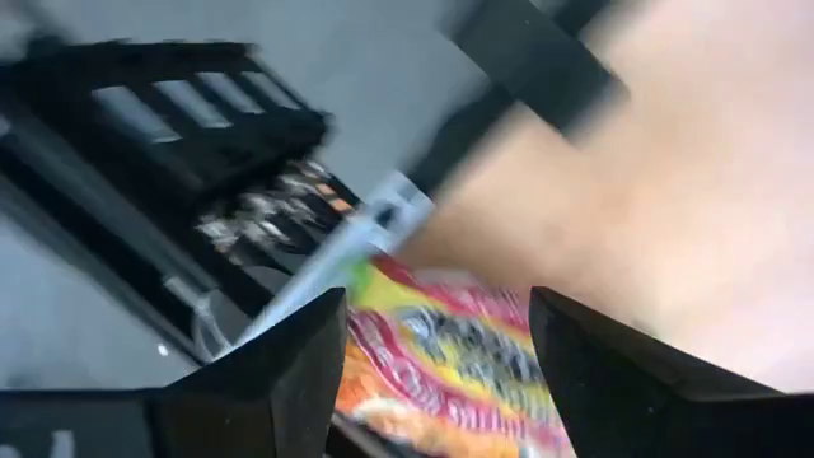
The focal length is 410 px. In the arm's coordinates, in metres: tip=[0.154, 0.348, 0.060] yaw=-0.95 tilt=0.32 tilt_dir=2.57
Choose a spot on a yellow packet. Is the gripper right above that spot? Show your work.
Yellow packet: pixel (444, 350)
Spot straight below the gripper: (477, 206)
Gap right in the picture ≈ -0.002 m
Gap up in the picture ≈ -0.039 m
Picture right, in the arm's axes = (cos(yaw), sin(yaw)) = (cos(-0.95), sin(-0.95)) = (0.582, -0.813)
Picture up, in the arm's axes = (-sin(yaw), cos(yaw)) = (0.813, 0.582)
Move = gap right * picture right + gap up * picture up = -0.002 * (0.582, -0.813) + (-0.039) * (0.813, 0.582) = (-0.033, -0.021) m
Goal = tip + move = (0.154, 0.348) + (-0.033, -0.021) = (0.121, 0.327) m
Distance to move = sqrt((-0.033)^2 + (-0.021)^2) = 0.039 m
Lined up (within 0.02 m)? 0.039 >= 0.02, so no
